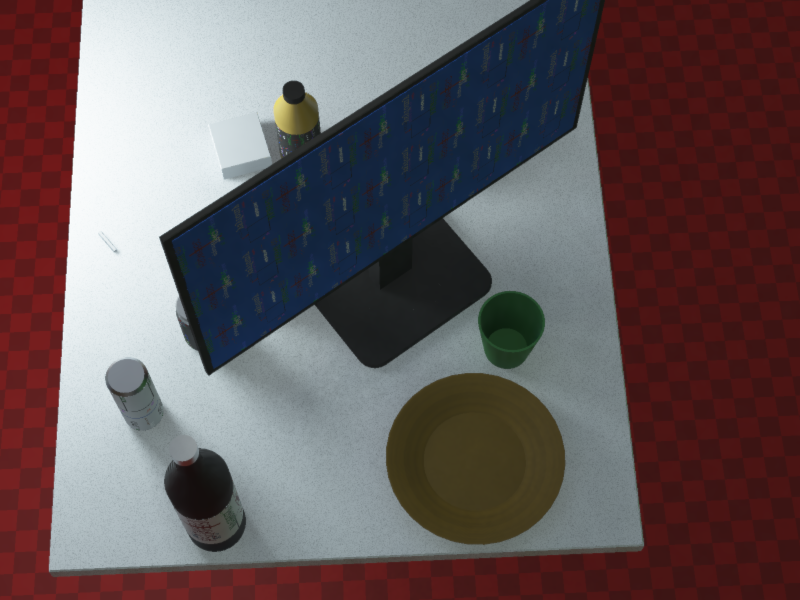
Query: Which is closer to the camera if you compare the monitor at (385, 197) and the box at (240, 145)?
A. the monitor
B. the box
Result: A.
Query: Say the depth of the spot at pixel (83, 335).
A. 56 feet
B. 13 feet
C. 6 feet
D. 27 feet
Result: C.
Query: Need depth of the spot at pixel (206, 261) from the camera.
A. 3 feet
B. 5 feet
C. 7 feet
D. 10 feet
Result: B.
